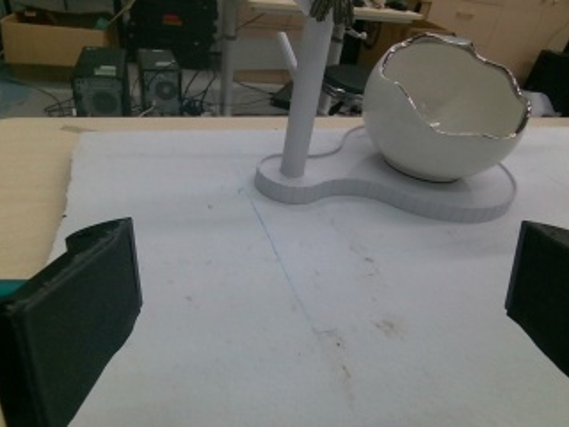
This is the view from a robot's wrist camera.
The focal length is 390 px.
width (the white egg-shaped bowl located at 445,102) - 12 centimeters.
